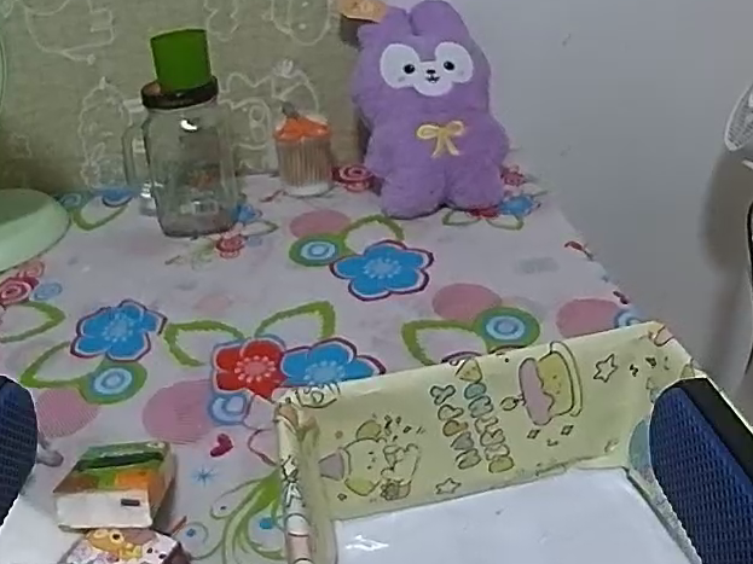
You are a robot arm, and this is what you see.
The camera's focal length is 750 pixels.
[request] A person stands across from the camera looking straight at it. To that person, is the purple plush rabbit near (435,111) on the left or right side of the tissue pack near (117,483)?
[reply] left
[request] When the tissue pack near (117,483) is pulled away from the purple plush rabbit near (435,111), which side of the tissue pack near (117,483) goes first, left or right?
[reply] left
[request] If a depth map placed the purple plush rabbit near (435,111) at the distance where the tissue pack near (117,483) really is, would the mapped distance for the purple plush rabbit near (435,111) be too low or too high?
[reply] too low
